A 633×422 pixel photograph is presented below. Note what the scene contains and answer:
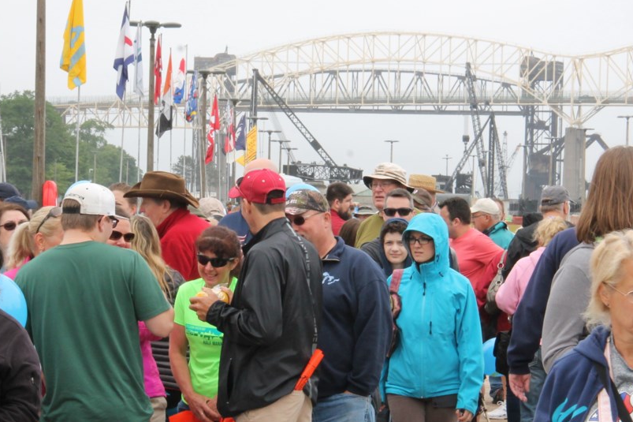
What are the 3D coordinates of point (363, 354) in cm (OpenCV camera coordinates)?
(26, 79, 606)

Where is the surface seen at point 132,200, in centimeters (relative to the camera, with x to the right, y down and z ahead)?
(-196, -11, 1172)

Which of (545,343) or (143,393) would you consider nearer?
(545,343)

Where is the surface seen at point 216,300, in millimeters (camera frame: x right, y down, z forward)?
(-489, 440, 5377)

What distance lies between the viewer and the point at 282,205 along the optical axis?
564 cm

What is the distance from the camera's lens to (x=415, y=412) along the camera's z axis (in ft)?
22.6

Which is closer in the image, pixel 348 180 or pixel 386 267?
pixel 386 267

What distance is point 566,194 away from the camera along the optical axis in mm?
9714

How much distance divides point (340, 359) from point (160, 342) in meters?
1.21

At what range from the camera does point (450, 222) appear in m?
9.86

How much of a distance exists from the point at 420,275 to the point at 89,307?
2.46 m

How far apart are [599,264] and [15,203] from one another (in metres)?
5.46

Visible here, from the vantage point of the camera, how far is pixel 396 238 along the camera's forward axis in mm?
7999

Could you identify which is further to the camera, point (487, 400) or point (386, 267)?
point (487, 400)

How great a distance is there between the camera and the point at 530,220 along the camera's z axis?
12027 millimetres

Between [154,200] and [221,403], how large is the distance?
2.71 m

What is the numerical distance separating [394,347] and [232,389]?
184 cm

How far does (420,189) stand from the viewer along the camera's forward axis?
10.5 m

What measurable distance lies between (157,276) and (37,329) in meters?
1.37

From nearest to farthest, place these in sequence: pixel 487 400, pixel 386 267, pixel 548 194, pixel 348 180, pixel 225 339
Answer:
pixel 225 339
pixel 386 267
pixel 548 194
pixel 487 400
pixel 348 180

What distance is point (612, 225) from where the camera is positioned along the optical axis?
4.43 meters

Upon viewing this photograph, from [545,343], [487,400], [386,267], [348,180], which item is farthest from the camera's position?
[348,180]

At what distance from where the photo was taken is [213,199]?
39.4ft
